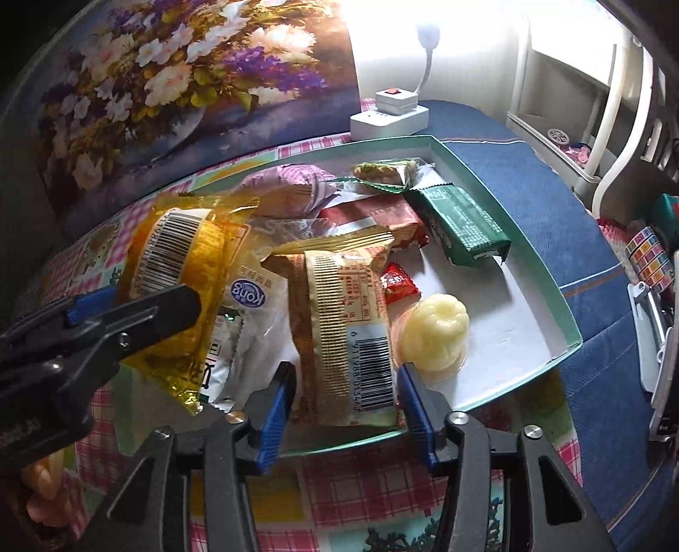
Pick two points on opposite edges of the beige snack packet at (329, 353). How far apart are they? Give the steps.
Actual size ≈ 8.6 cm
Endpoints: (328, 236), (331, 425)
Size in the image = √((331 - 328)² + (425 - 236)²) = 189 px
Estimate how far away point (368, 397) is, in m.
0.10
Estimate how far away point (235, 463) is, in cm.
5.5
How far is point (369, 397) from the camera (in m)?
0.10
